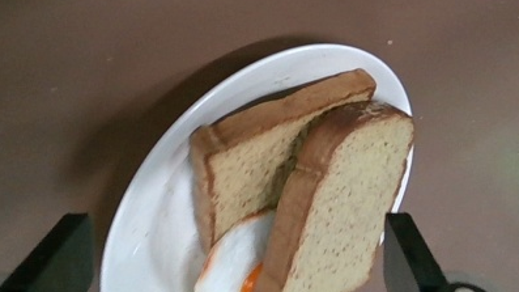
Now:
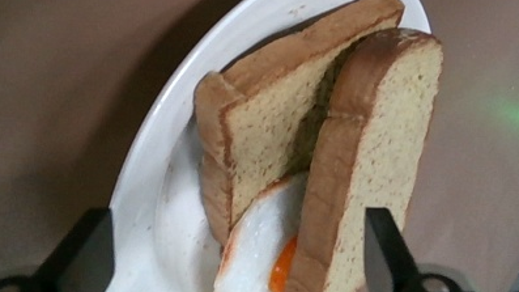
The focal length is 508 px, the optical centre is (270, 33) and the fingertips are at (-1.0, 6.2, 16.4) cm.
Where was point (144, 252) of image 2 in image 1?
[140, 252]
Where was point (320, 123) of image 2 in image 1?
[290, 172]
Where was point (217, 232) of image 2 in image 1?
[204, 246]
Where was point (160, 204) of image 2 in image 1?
[158, 218]
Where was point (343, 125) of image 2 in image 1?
[304, 177]
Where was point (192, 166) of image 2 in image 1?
[188, 192]
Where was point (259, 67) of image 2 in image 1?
[242, 124]
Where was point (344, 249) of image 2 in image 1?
[299, 276]
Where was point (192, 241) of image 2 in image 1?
[185, 250]
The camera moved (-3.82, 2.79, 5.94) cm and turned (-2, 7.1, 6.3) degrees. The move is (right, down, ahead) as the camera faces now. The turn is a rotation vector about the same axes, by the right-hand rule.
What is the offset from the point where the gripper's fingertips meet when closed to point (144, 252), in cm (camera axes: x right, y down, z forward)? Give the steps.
In image 1: (140, 252)
Lens distortion: small
With the camera's turn undone = (140, 252) rotated by (2, -7.1, -6.3) degrees = (98, 256)
Disparity in x = 98 - 144 = -46 px
Pixels from centre = 98 - 270 = -172 px
Depth = (focal length × move right - pixels from centre × move ahead) / disparity = (508 × (-3.82) - (-172) × 5.94) / (-46) = (-1940.56 - (-1021.68)) / (-46) = -918.88 / (-46) = 20.0 cm
Right of the camera = (x - centre x) × depth / focal length = (144 - 270) × 20.0 / 508 = -5.0 cm
Down from the camera = (y - centre y) × depth / focal length = (252 - 33) × 20.0 / 508 = 8.6 cm
From the fingertips = (right, down, depth) - fingertips = (-5.0, 8.6, 20.0) - (-1.0, 6.2, 16.4) = (-4.0, 2.4, 3.6) cm
Between the fingers? no
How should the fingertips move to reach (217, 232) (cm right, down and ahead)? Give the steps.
In image 1: (204, 246)
Lens distortion: small
With the camera's turn undone = (204, 246) rotated by (2, -7.1, -6.3) degrees = (163, 239)
Disparity in x = 163 - 217 = -54 px
Pixels from centre = 163 - 270 = -107 px
Depth = (focal length × move right - pixels from centre × move ahead) / disparity = (508 × (-3.82) - (-107) × 5.94) / (-54) = (-1940.56 - (-635.58)) / (-54) = -1304.98 / (-54) = 24.2 cm
Right of the camera = (x - centre x) × depth / focal length = (217 - 270) × 24.2 / 508 = -2.5 cm
Down from the camera = (y - centre y) × depth / focal length = (232 - 33) × 24.2 / 508 = 9.5 cm
From the fingertips = (right, down, depth) - fingertips = (-2.5, 9.5, 24.2) - (-1.0, 6.2, 16.4) = (-1.5, 3.3, 7.8) cm
Between the fingers? no
